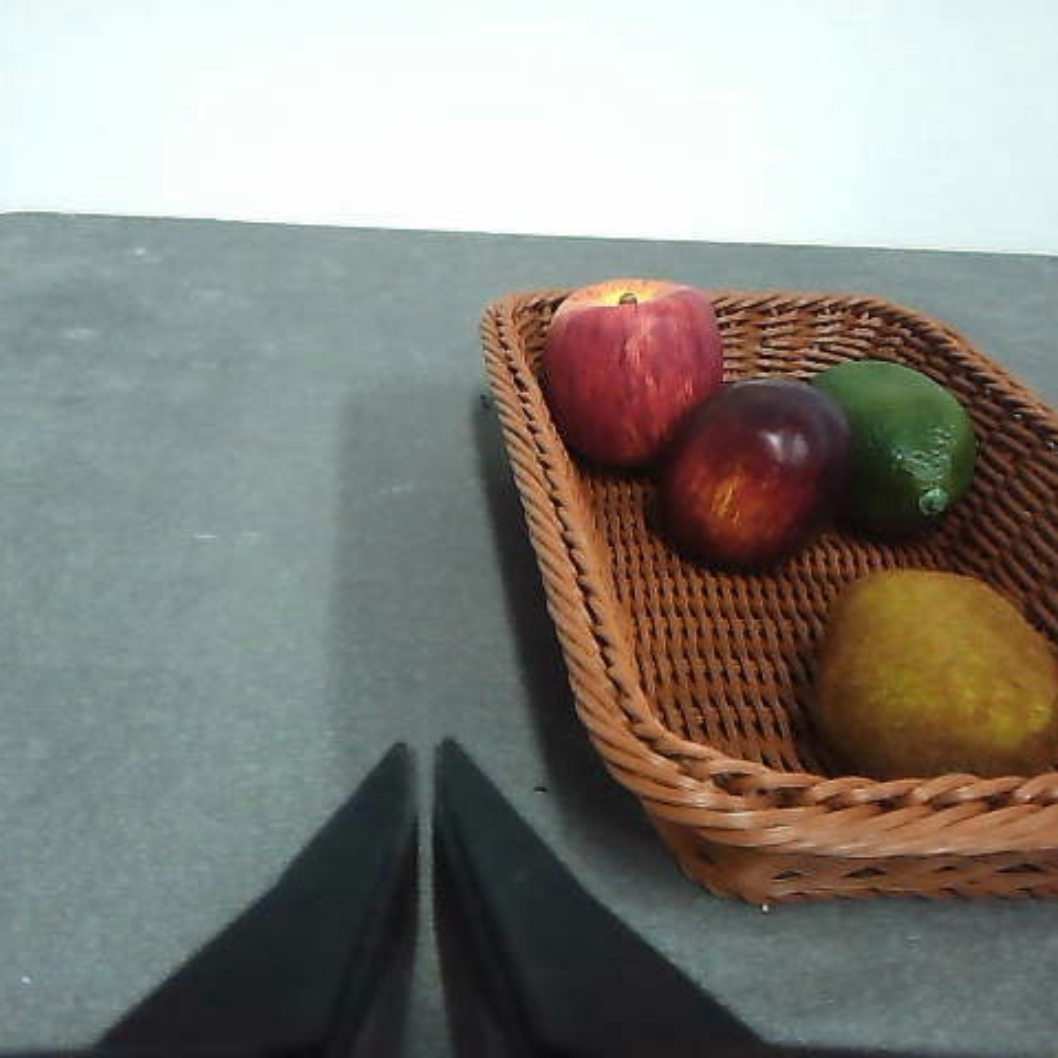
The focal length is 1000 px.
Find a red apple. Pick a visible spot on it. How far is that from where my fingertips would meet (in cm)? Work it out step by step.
Where the fingertips would meet: pixel (434, 770), depth ≈ 12.3 cm
Red apple: pixel (633, 364), depth ≈ 36.5 cm
Ahead = object depth - fingertip depth = 36.5 - 12.3 = 24.2 cm
Right of the fingertips ≈ 7.4 cm
Down from the fingertips ≈ -9.0 cm
Total distance = √(ahead² + right² + down²) = √(24.2² + 7.4² + (-9.0)²) = 26.9 cm
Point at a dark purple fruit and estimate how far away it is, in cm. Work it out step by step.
Location: (750, 468)
Edge pixels: (662, 473), (847, 473)
Size in pixels = 847 - 662 = 185 px
Real size ≈ 5.9 cm
Depth = focal length · real size / size in pixels = 1000 · 5.9 / 185 = 31.9 cm
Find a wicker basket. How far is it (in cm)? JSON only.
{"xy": [633, 726], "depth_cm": 20.9}
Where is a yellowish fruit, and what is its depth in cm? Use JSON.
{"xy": [933, 675], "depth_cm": 24.2}
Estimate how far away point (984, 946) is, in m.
0.239
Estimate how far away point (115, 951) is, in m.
0.226
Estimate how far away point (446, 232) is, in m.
0.714
